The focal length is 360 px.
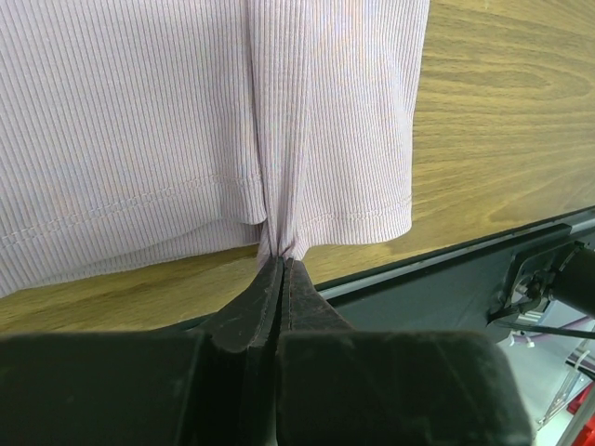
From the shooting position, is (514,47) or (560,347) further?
(560,347)

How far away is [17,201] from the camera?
0.340 ft

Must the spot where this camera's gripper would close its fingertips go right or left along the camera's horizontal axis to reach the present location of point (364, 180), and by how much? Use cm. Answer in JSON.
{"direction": "right", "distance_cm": 3.4}

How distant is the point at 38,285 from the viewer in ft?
0.388

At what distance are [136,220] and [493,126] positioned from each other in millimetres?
214

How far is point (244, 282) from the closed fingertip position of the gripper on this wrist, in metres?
0.030

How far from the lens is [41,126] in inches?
4.01

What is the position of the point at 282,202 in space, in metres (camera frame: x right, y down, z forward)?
(-0.007, -0.010, 0.143)

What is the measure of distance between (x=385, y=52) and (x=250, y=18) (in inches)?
2.33

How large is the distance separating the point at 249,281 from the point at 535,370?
0.555 meters

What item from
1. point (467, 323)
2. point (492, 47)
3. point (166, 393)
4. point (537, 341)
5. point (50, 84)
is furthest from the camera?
point (537, 341)

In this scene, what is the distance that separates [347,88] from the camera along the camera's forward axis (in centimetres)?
14.2

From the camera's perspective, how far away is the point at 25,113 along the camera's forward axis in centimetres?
9.9

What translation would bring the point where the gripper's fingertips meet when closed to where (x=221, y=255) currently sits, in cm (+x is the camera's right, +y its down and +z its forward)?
(-2.8, -0.4, 0.8)

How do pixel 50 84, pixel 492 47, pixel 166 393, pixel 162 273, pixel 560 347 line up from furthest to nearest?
pixel 560 347 > pixel 492 47 > pixel 162 273 > pixel 50 84 > pixel 166 393

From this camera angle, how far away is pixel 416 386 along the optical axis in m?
0.030

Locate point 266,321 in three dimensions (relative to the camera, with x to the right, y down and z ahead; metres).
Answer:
(-0.008, 0.022, 0.084)

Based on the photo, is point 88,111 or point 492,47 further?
point 492,47

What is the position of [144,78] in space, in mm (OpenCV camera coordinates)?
(-48, -46, 112)

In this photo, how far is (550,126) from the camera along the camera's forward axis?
0.267 meters

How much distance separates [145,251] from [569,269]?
399 mm

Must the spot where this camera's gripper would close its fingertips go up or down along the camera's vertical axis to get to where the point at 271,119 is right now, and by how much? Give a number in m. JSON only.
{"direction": "up", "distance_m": 0.055}

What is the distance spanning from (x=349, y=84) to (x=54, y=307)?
13.6 centimetres

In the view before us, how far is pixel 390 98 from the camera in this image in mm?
153

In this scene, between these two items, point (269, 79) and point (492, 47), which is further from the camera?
point (492, 47)

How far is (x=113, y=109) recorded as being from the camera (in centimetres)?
11.0

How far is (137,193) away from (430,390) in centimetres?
11.5
